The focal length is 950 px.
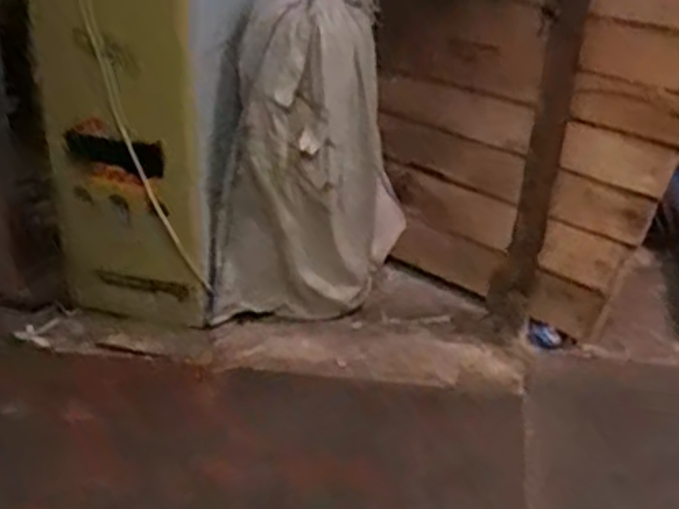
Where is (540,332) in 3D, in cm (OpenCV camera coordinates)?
(35.9, 14.0, 169.7)

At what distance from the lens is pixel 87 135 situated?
149.4 cm

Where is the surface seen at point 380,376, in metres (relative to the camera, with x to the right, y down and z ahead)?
(0.072, 0.214, 1.660)

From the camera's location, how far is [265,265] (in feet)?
5.546

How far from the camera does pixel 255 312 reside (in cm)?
175.2

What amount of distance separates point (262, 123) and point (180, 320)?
0.406 m

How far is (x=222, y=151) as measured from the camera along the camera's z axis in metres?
1.640

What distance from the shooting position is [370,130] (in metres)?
1.644

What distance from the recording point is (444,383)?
156.8cm

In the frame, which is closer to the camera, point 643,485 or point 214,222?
point 214,222

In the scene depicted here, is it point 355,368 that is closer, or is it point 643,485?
point 355,368

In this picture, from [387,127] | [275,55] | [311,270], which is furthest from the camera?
[387,127]

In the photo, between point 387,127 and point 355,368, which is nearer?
point 355,368

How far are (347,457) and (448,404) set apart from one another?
223 millimetres

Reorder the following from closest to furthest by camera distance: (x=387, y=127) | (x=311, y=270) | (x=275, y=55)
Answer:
1. (x=275, y=55)
2. (x=311, y=270)
3. (x=387, y=127)

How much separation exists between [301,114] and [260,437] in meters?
0.567

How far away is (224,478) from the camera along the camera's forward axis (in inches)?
65.23

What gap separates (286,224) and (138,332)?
34.7 centimetres

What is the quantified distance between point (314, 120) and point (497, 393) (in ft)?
1.742

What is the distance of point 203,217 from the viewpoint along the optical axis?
1668mm

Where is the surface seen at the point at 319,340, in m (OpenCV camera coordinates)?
(-0.036, 0.156, 1.718)

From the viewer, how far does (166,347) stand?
1.714m

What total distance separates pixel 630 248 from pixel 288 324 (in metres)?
0.636
